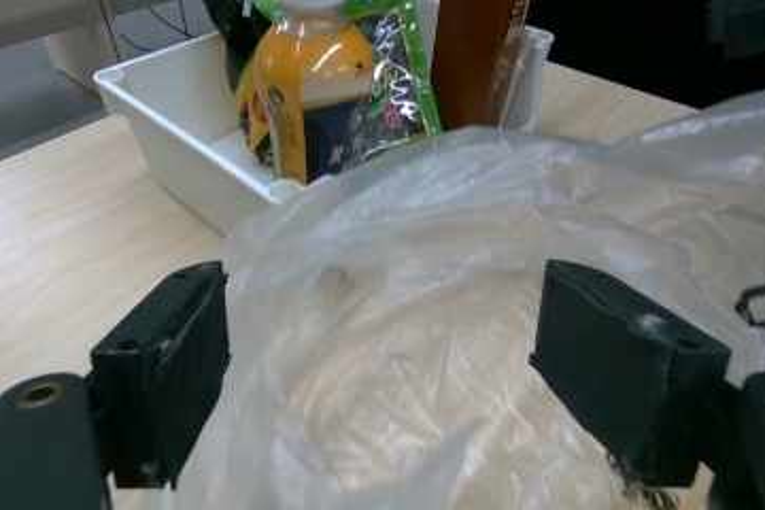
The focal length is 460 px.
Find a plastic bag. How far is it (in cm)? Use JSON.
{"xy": [387, 409], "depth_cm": 22.9}
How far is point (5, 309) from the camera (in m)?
0.269
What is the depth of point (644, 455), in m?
0.070
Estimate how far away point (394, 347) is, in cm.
25.5
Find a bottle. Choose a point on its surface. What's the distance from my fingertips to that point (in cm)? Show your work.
Where the fingertips would meet: at (385, 286), depth: about 11.4 cm
Bottle: at (313, 60), depth: about 20.8 cm
Forward = object depth - fingertip depth = 20.8 - 11.4 = 9.4 cm
Right of the fingertips: about -2.4 cm
Down from the fingertips: about -9.6 cm
Total distance = sqrt(forward^2 + right^2 + down^2) = sqrt(9.4^2 + (-2.4)^2 + (-9.6)^2) = 13.6 cm
